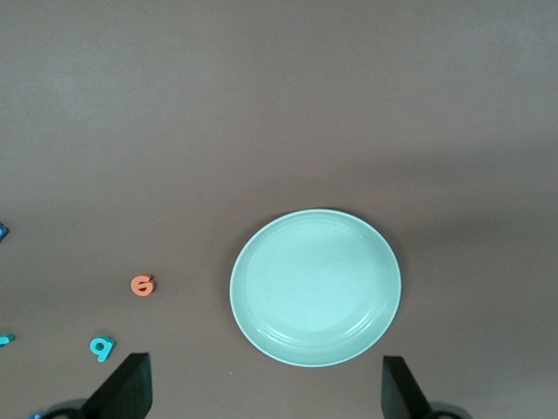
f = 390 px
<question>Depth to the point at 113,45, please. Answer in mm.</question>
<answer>413</answer>
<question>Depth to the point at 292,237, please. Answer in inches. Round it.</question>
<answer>18</answer>
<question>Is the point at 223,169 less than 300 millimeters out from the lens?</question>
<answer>No.</answer>
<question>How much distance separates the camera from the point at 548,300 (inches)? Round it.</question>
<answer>19</answer>
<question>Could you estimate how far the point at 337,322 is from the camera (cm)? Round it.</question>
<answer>48</answer>
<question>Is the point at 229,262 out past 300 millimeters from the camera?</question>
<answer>Yes.</answer>
